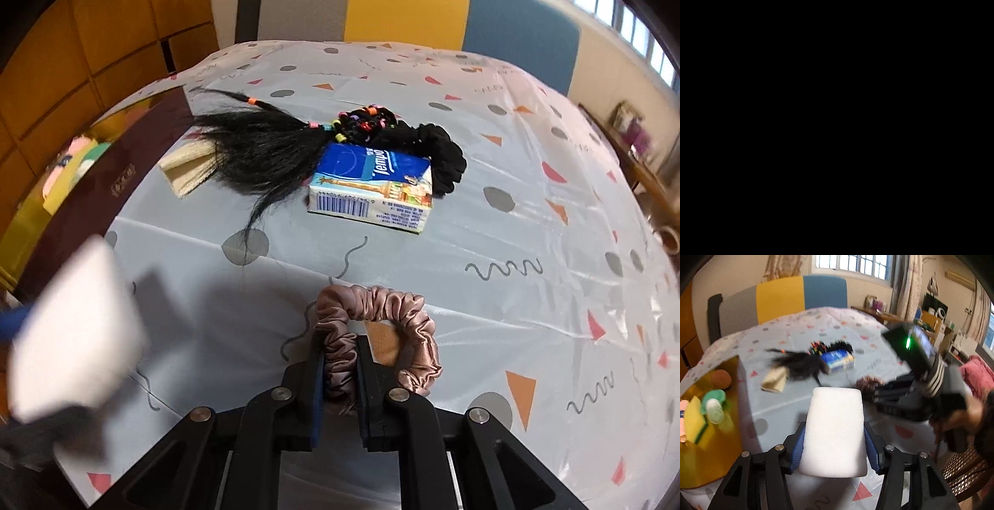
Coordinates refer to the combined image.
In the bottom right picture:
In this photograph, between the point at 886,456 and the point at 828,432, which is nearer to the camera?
the point at 886,456

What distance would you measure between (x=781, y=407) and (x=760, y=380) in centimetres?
10.4

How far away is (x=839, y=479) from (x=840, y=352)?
0.262 metres

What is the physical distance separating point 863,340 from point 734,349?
53.6 cm

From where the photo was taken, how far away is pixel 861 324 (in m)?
0.481

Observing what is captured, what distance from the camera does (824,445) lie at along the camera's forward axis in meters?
0.096

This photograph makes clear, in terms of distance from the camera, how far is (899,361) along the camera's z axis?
0.334 meters

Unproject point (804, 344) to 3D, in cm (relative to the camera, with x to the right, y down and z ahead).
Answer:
(-10.0, -15.7, 36.6)

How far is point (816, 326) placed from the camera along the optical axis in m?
0.494

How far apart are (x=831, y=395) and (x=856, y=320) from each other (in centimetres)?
54.7

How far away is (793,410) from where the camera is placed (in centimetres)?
19.3

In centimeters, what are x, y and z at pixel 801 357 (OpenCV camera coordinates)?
(-7.3, -7.6, 25.3)

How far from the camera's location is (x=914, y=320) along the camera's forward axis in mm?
1243

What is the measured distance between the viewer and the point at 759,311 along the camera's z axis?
63.7 cm

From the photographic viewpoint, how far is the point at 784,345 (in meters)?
0.363

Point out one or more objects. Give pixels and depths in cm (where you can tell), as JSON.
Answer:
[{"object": "patterned tablecloth", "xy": [790, 400], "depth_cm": 20.7}, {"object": "colour-block chair", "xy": [782, 298], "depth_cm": 64.4}, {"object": "gold-lined box", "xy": [729, 443]}, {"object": "white sponge block", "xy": [835, 431], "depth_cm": 10.5}, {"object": "brown ball", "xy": [720, 379]}, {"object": "yellow sponge", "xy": [695, 419]}]

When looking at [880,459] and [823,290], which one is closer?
[880,459]
